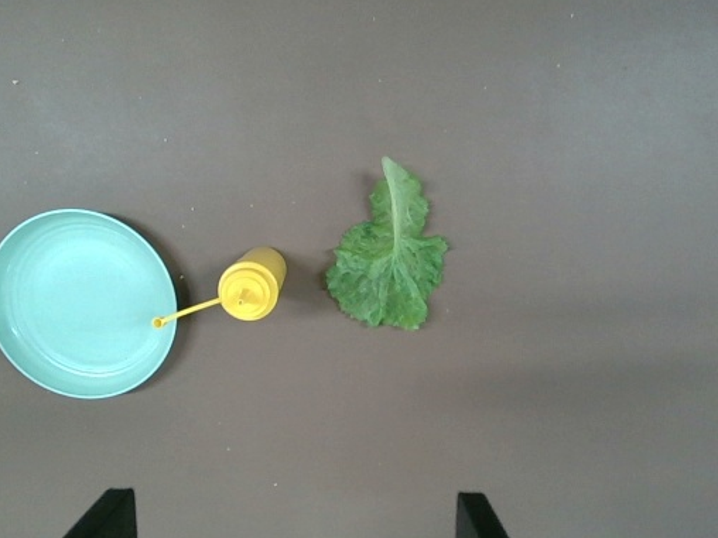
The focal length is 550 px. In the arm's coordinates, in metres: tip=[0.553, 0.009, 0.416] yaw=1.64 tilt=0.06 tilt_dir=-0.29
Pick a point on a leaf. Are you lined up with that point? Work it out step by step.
Leaf: pixel (385, 274)
Where the gripper would land: (331, 294)
Offset right in the picture ≈ 0.054 m
Offset up in the picture ≈ 0.021 m
Picture right, in the arm's axes = (cos(yaw), sin(yaw)) = (cos(1.64), sin(1.64)) = (-0.069, 0.998)
Picture up, in the arm's axes = (-sin(yaw), cos(yaw)) = (-0.998, -0.069)
Move = offset right * picture right + offset up * picture up = 0.054 * (-0.069, 0.998) + 0.021 * (-0.998, -0.069) = (-0.025, 0.052) m
Target = tip + move = (0.553, 0.009) + (-0.025, 0.052) = (0.528, 0.061) m
Distance to move = sqrt((-0.025)^2 + 0.052^2) = 0.058 m
Lined up (within 0.02 m)? 0.058 >= 0.02, so no
